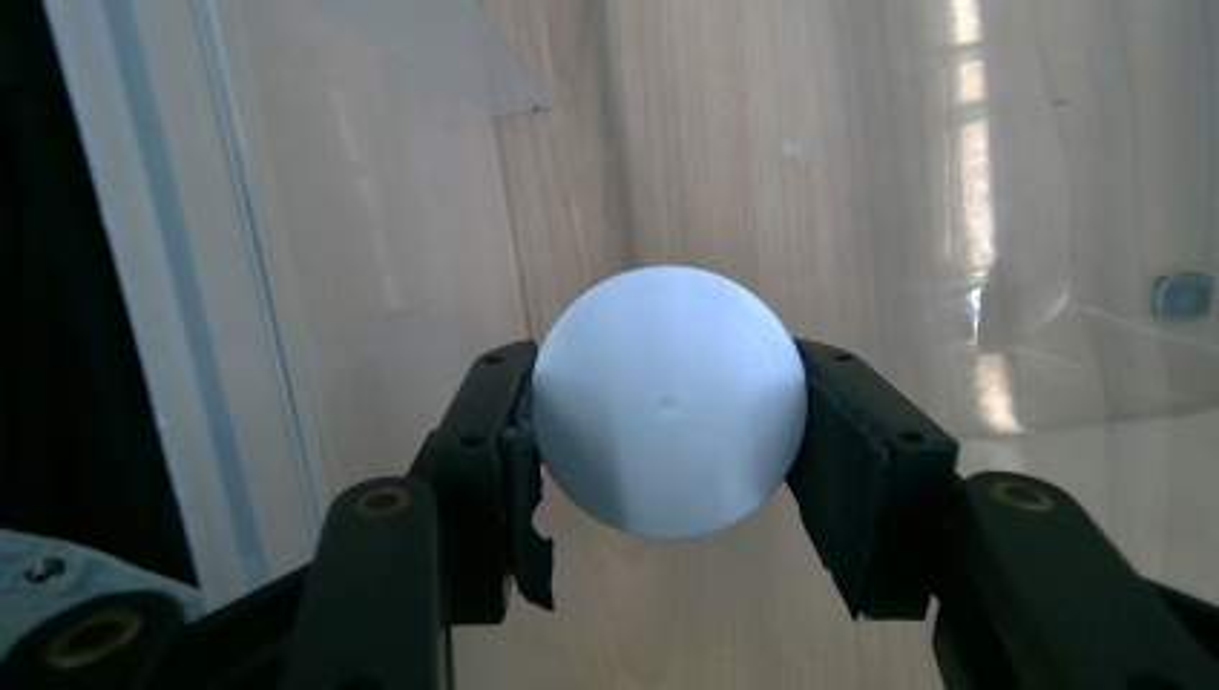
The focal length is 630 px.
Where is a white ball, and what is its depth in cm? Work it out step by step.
Pixel: (668, 418)
Endpoints: (669, 265), (669, 539)
Size in pixels = 539 - 265 = 274 px
Physical size: about 3.9 cm
Distance from the camera = focal length * physical size / size in pixels = 630 * 3.9 / 274 = 9.0 cm
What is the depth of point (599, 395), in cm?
8.8
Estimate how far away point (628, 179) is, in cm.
14.6
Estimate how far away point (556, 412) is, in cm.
9.0
